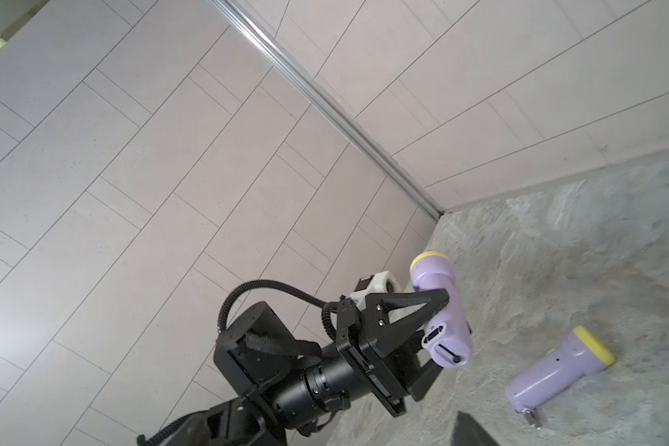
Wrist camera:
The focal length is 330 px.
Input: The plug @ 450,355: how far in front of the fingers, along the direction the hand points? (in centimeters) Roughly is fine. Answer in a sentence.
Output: In the pointing direction, the distance still to close between the jaws and the plug @ 450,355 is 15 centimeters.
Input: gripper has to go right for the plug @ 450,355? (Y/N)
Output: Y
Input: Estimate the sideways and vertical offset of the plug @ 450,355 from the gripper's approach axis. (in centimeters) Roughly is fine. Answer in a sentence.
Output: The sideways and vertical offset from the gripper's axis to the plug @ 450,355 is 11 centimeters right and 12 centimeters down.
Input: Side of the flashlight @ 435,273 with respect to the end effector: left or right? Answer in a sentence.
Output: Relative to my fingers, the flashlight @ 435,273 is on my right.
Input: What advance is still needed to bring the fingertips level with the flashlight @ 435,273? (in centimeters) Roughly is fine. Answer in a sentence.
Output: The approach-axis offset between the TCP and the flashlight @ 435,273 is 24 centimeters.
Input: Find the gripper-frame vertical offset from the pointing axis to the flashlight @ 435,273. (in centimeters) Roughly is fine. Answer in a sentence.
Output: The gripper's vertical error to the flashlight @ 435,273, expressed in its own frame, is 10 centimeters down.
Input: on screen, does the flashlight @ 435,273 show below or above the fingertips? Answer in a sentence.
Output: The flashlight @ 435,273 appears above the fingertips in the shot.
